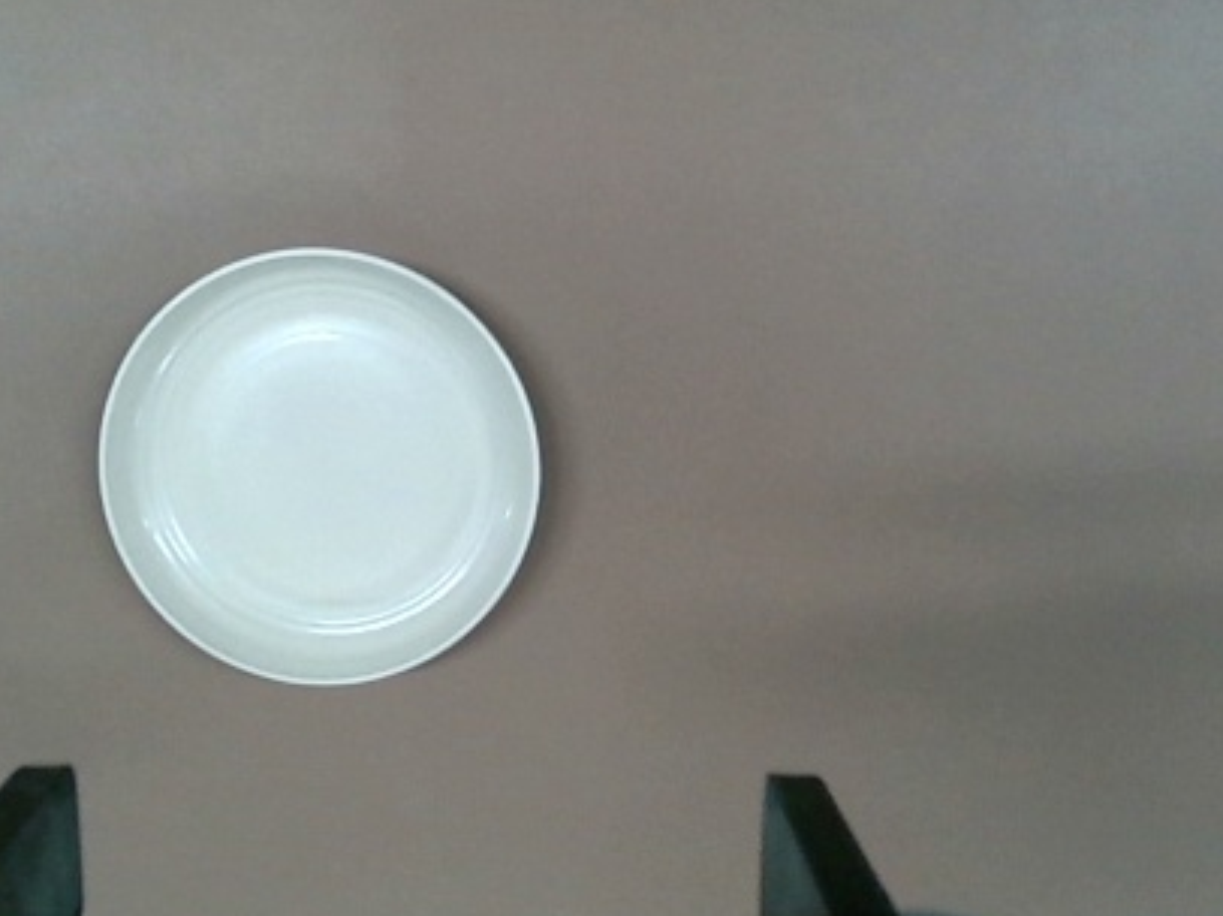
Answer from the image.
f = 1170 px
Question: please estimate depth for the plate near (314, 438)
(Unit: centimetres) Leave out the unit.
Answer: 53.8

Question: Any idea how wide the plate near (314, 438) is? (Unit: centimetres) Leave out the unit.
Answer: 19.8

